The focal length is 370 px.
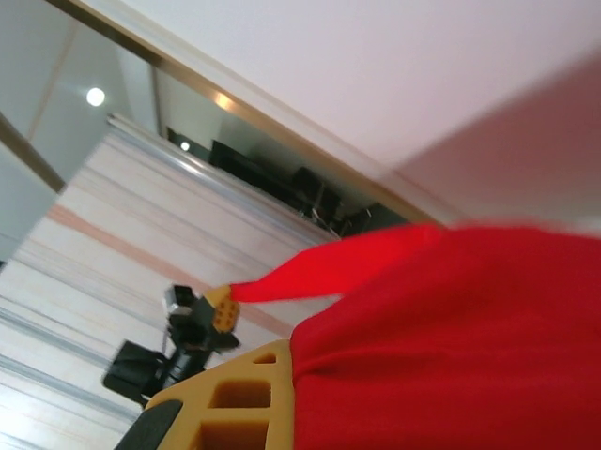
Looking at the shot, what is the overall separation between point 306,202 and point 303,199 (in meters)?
0.04

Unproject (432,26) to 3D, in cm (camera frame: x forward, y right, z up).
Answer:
(41.4, 15.1, 22.1)

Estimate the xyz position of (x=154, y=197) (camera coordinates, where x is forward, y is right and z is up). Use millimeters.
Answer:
(865, -337, 60)

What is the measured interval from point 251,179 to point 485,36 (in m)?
3.28

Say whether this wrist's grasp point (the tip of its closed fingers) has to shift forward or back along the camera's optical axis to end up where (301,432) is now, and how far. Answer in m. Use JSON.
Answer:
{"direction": "back", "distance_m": 0.037}

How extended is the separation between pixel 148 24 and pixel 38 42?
2177mm

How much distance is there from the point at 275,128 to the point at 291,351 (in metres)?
0.68

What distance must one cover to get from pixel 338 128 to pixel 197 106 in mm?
3186

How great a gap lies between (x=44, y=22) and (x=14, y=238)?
6.291 feet

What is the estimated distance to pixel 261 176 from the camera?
11.769 ft

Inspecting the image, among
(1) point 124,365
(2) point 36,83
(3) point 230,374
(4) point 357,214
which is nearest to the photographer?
(3) point 230,374

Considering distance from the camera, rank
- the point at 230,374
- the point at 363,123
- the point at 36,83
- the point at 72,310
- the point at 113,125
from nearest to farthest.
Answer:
the point at 230,374
the point at 363,123
the point at 72,310
the point at 113,125
the point at 36,83

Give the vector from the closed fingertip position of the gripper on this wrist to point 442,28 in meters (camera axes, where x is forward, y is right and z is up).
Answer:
(0.317, 0.161, 0.252)

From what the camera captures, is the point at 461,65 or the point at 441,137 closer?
the point at 461,65

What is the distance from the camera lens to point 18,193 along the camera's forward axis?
2.91 metres

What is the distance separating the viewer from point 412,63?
469 mm

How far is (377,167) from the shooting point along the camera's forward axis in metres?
0.72

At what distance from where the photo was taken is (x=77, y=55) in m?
2.55

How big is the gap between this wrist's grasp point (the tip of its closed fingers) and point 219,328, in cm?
47.3

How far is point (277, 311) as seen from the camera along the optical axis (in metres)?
0.91

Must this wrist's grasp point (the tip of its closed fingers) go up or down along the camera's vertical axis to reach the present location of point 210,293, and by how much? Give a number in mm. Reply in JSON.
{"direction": "down", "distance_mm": 70}

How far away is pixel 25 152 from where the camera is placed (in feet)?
8.42

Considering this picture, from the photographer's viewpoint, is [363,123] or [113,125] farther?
[113,125]

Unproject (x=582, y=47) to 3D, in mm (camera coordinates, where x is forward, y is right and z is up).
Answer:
(367, 284, 175)

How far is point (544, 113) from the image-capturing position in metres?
0.45

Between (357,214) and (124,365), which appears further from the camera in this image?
(357,214)

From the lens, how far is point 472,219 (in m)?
0.74
